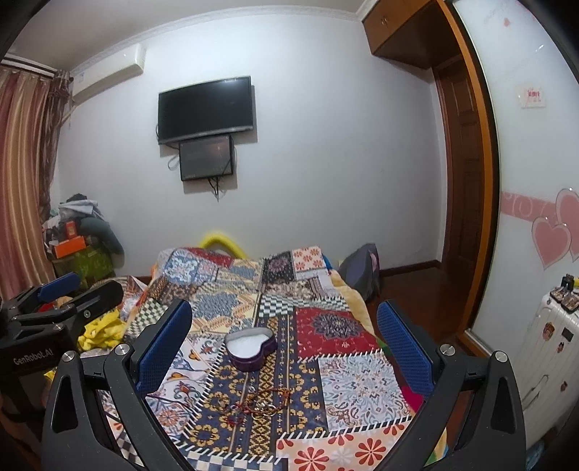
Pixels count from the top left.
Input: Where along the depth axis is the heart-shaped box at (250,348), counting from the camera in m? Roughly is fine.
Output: About 0.4 metres.
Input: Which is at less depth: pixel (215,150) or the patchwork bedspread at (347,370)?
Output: The patchwork bedspread at (347,370).
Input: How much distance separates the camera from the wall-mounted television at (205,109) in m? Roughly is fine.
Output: About 1.3 metres.
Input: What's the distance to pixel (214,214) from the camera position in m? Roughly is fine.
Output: About 1.6 metres.
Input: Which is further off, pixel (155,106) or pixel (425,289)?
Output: Pixel (425,289).
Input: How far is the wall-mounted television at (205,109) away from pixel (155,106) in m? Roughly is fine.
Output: About 0.5 metres.
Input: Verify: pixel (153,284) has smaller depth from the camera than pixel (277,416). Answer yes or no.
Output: No.
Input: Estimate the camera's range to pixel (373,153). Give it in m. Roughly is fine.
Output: About 1.6 metres.
